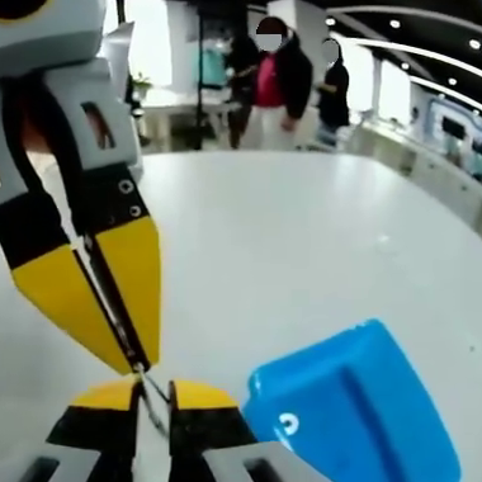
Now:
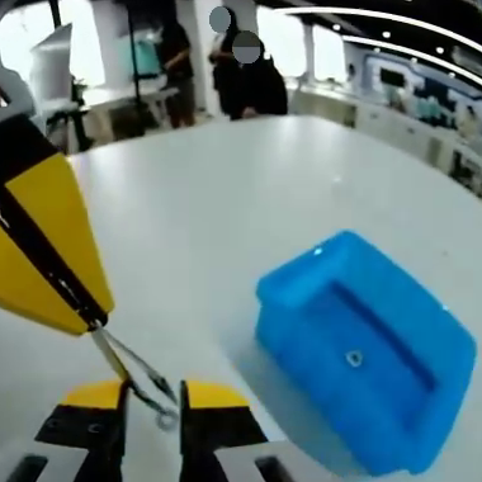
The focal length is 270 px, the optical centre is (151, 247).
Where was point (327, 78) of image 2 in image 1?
[391, 117]
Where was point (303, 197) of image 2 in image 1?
[343, 256]
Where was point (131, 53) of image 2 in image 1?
[198, 60]
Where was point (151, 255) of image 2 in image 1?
[164, 294]
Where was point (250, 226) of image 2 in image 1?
[278, 282]
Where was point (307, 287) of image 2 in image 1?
[314, 373]
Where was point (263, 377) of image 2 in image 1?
hidden
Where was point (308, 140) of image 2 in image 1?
[364, 188]
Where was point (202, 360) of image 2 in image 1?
hidden
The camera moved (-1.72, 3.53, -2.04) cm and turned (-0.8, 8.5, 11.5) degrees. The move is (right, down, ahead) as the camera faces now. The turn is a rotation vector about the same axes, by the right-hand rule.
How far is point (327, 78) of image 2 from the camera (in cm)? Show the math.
Same point in image 1: (391, 117)
Lens distortion: too large to triangulate
Depth by eye ≈ 335.8 cm
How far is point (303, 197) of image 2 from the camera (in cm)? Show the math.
Same point in image 1: (343, 256)
Lens distortion: too large to triangulate
Depth by eye ≈ 35.2 cm
